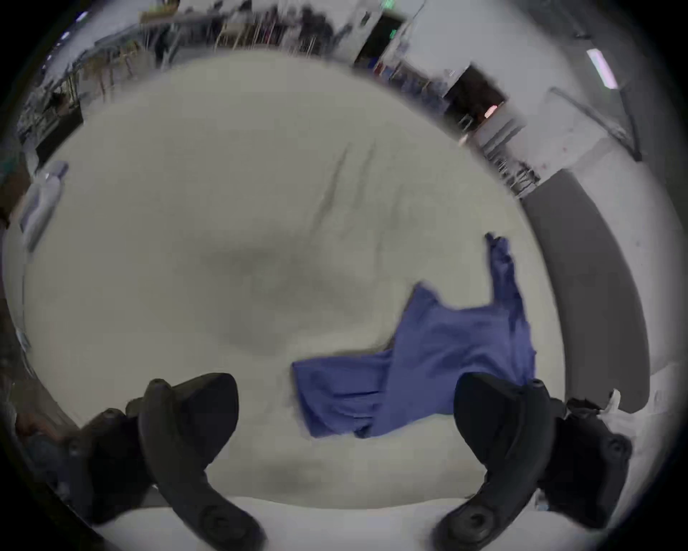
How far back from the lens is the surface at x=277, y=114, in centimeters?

49.2 cm

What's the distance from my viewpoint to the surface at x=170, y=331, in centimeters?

15.5 cm

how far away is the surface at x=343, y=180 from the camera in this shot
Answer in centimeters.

41.5 cm

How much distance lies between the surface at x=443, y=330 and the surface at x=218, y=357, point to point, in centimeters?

33.2 cm

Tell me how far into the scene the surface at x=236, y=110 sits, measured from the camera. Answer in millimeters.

426 mm

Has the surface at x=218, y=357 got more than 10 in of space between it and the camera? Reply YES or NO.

NO

